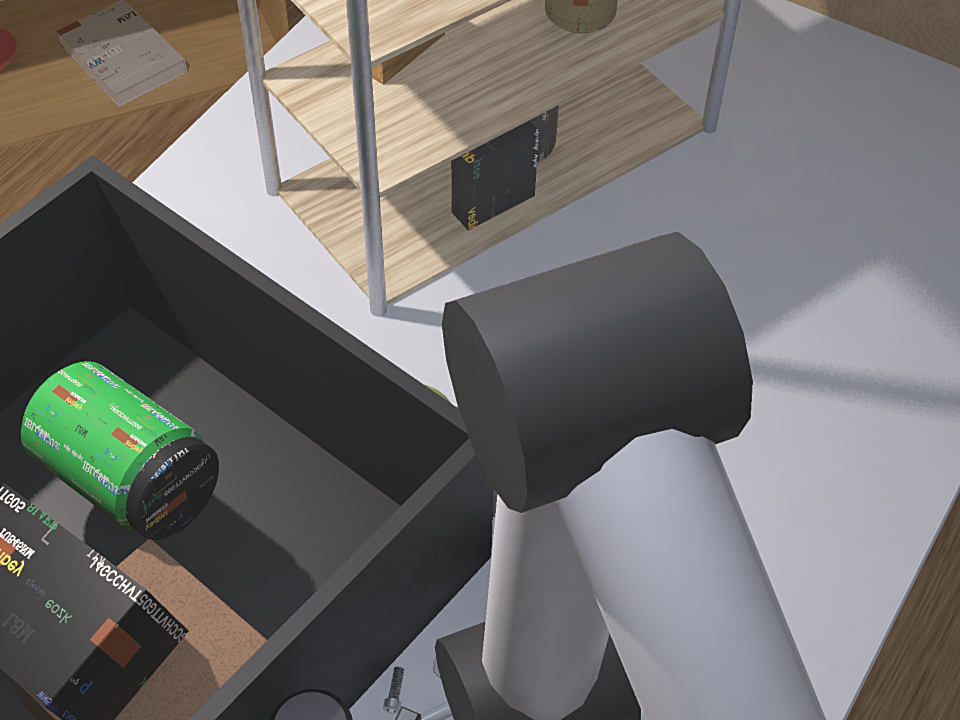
Which is further into the scene, the jar at (x=120, y=450) or the box at (x=495, y=176)? -> box
please estimate depth for the bolt at (x=394, y=692)
In centimeters, please. Number only. -> 105.7
What's the z-distance of the spot at pixel (x=161, y=286) from the camera, in centimeters? Number only. -> 119.1
